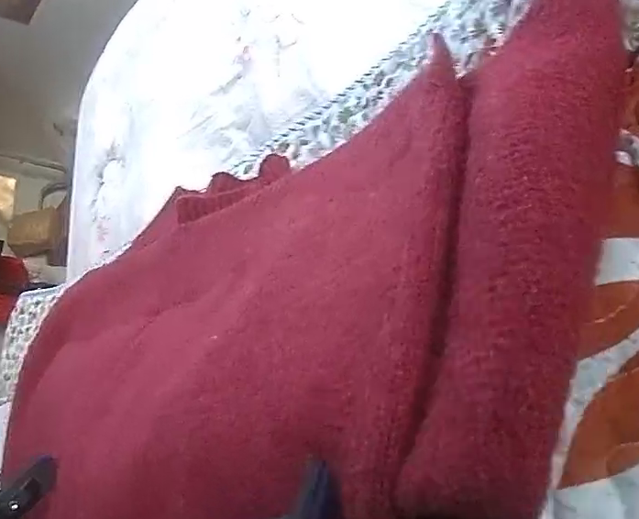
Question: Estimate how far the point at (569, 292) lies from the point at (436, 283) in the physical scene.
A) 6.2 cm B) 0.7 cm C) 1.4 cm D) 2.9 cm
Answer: D

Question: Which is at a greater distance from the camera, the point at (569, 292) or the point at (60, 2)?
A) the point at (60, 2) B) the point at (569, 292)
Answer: A

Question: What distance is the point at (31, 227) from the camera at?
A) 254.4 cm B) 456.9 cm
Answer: A

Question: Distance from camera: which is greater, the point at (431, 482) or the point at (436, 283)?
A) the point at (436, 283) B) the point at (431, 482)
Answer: A

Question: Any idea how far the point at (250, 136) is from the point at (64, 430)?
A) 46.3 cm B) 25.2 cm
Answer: A

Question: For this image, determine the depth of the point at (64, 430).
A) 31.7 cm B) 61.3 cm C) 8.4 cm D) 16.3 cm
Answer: A

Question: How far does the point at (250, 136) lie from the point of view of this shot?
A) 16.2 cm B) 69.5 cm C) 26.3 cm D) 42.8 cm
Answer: B

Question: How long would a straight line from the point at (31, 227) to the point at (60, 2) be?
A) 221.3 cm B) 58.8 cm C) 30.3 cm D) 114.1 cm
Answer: D

